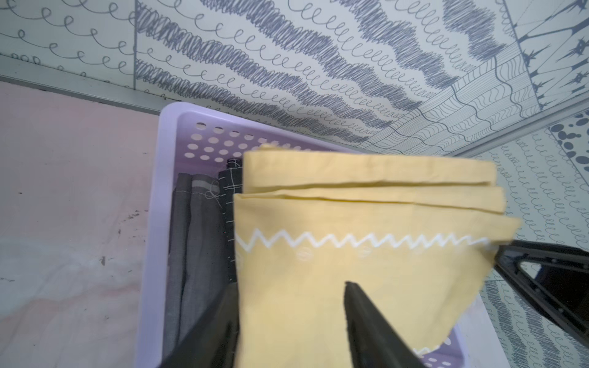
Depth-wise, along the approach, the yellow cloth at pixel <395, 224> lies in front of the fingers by 2.0 in.
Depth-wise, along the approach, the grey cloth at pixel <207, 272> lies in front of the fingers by 2.3 in.
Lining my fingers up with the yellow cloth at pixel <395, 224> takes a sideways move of 2.8 in to the right.
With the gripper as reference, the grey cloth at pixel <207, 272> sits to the left.
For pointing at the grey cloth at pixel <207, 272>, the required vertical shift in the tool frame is down.
